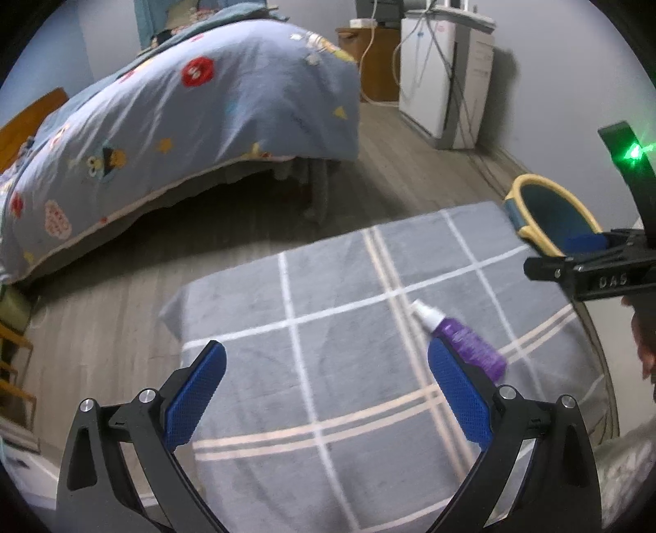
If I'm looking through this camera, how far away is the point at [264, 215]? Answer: About 71.2 cm from the camera.
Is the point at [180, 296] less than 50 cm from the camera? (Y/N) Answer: Y.
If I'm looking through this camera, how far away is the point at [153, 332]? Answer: It's 51.5 cm away.
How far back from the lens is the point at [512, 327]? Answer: The camera is 24.2 cm from the point at [512, 327].
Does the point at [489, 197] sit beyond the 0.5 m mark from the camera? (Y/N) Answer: Y.
